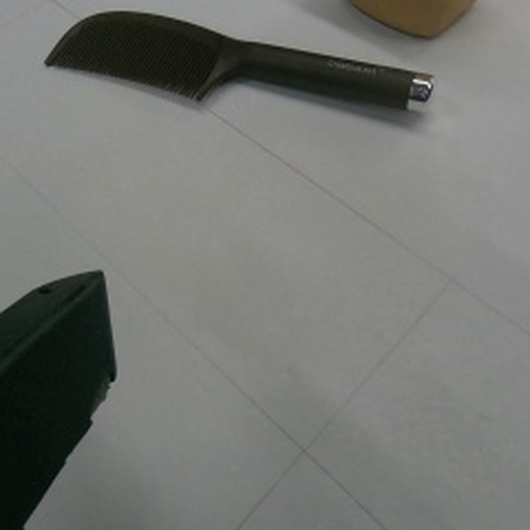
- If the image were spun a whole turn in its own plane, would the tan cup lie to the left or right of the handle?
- Right.
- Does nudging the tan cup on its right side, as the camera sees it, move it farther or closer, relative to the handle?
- Closer.
